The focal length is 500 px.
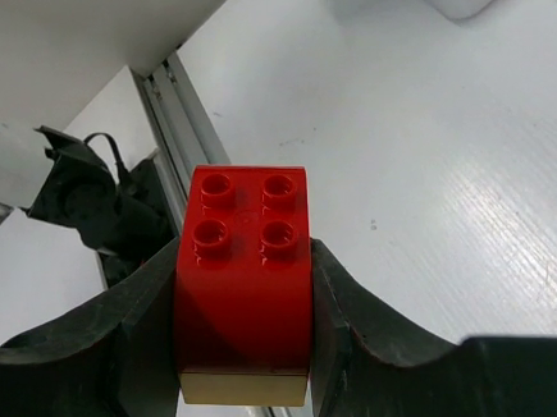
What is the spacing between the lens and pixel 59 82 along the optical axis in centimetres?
67.3

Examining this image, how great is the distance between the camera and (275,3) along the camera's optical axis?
559mm

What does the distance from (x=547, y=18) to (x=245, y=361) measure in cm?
36.5

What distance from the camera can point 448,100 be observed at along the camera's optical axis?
38.6cm

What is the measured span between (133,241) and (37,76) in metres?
0.327

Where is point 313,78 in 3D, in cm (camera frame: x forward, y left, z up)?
(48.0, -3.3, 12.5)

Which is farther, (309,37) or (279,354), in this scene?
(309,37)

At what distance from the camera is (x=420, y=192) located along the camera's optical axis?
0.372 m

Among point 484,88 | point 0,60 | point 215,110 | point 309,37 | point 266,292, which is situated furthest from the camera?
point 0,60

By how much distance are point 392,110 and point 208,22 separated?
0.323 m

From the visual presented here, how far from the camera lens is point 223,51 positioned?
22.97 inches

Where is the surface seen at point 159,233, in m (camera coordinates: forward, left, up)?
(0.504, 0.120, -0.025)

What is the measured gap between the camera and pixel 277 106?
19.49 inches

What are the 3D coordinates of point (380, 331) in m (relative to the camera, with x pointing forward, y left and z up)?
(0.081, -0.016, -0.020)

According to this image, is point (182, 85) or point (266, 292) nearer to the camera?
point (266, 292)

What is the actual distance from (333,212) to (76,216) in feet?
0.717

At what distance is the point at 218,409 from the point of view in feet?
1.309

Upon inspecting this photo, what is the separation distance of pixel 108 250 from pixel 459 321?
1.038 ft

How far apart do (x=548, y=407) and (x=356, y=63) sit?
0.451 metres

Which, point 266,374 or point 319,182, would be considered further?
point 319,182

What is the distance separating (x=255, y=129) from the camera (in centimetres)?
50.1

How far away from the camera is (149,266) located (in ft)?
0.380

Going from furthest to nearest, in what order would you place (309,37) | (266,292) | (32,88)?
1. (32,88)
2. (309,37)
3. (266,292)
